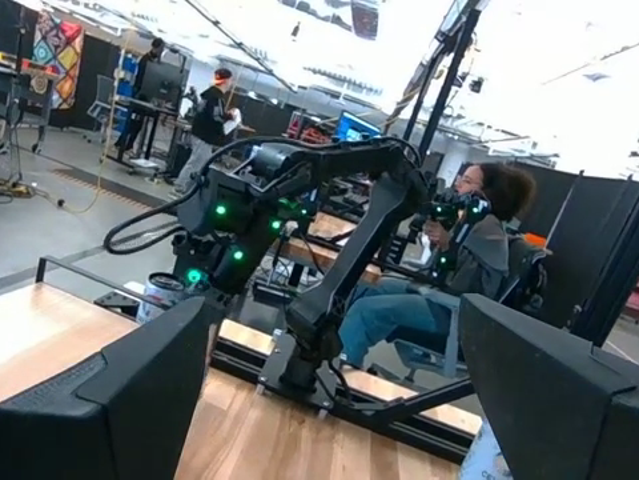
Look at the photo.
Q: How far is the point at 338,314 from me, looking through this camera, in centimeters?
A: About 68.0 centimeters
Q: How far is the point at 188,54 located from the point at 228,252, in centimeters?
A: About 540.6 centimeters
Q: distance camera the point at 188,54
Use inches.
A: About 204.0 inches
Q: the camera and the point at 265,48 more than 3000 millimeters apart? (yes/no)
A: Yes
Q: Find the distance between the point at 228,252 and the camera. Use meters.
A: About 0.516 meters
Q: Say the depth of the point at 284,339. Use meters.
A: About 0.848 meters
